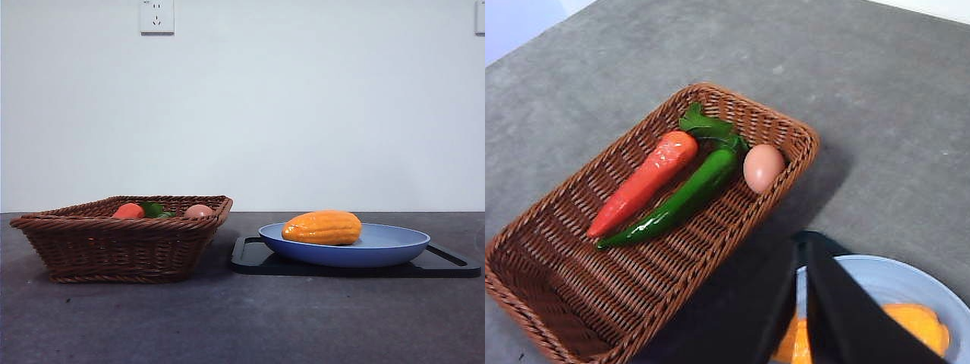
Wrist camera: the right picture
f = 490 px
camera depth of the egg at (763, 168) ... 48 cm
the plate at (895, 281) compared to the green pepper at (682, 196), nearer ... The plate
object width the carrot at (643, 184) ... 3 cm
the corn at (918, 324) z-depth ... 36 cm
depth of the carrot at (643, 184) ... 50 cm
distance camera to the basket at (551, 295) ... 45 cm
